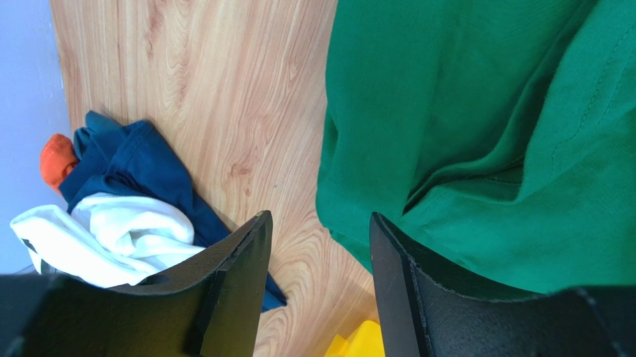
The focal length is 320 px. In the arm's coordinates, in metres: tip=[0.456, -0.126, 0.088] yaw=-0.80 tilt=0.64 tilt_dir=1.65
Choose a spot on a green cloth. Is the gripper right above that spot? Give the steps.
Green cloth: pixel (480, 143)
Where the gripper would land: (360, 184)
Gap right in the image ≈ 0.054 m
Gap up in the image ≈ 0.027 m
Image right, in the arm's axes = (cos(yaw), sin(yaw)) = (cos(-0.80), sin(-0.80)) = (0.697, -0.717)
Image up, in the arm's axes = (-sin(yaw), cos(yaw)) = (0.717, 0.697)
Move = gap right × image right + gap up × image up = 0.054 × (0.697, -0.717) + 0.027 × (0.717, 0.697) = (0.057, -0.020) m
Goal = tip + move = (0.456, -0.126) + (0.057, -0.020) = (0.513, -0.146) m
Distance to move = √(0.057² + (-0.020)²) = 0.060 m
Lined up (within 0.02 m)? 0.060 ≥ 0.02, so no
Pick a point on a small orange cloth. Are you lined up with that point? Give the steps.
Small orange cloth: pixel (58, 160)
Where the gripper would land: (360, 184)
Gap right in the image ≈ -0.290 m
Gap up in the image ≈ -0.039 m (measured in the arm's xy plane; from this camera angle, the point appears above the landing spot)
Image right, in the arm's axes = (cos(yaw), sin(yaw)) = (cos(-0.80), sin(-0.80)) = (0.697, -0.717)
Image up, in the arm's axes = (-sin(yaw), cos(yaw)) = (0.717, 0.697)
Move = gap right × image right + gap up × image up = -0.290 × (0.697, -0.717) + (-0.039) × (0.717, 0.697) = (-0.230, 0.181) m
Goal = tip + move = (0.456, -0.126) + (-0.230, 0.181) = (0.226, 0.055) m
Distance to move = √((-0.230)² + 0.181²) = 0.293 m
Lined up (within 0.02 m)? 0.293 ≥ 0.02, so no
